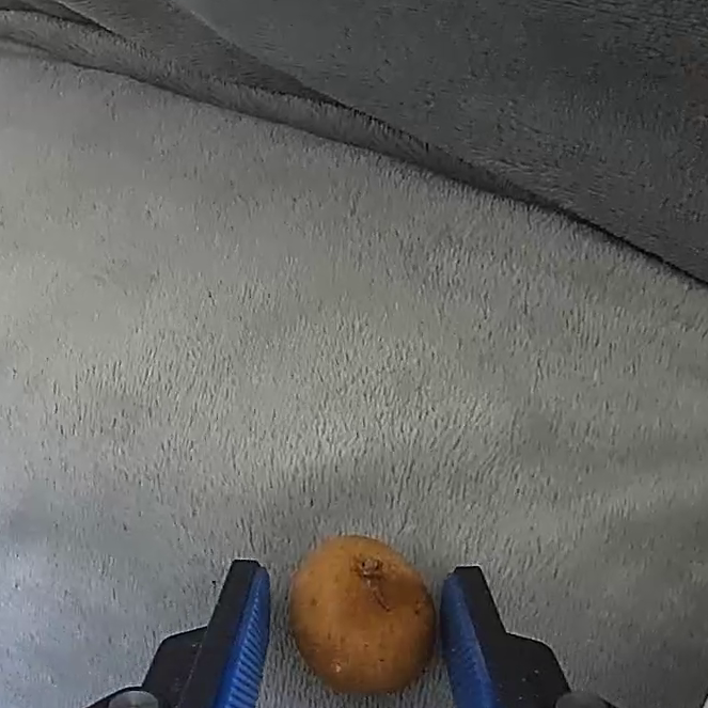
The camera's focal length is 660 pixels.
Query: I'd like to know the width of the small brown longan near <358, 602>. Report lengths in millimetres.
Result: That'd be about 25 mm.
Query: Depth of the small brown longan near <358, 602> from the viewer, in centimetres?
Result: About 10.7 cm.
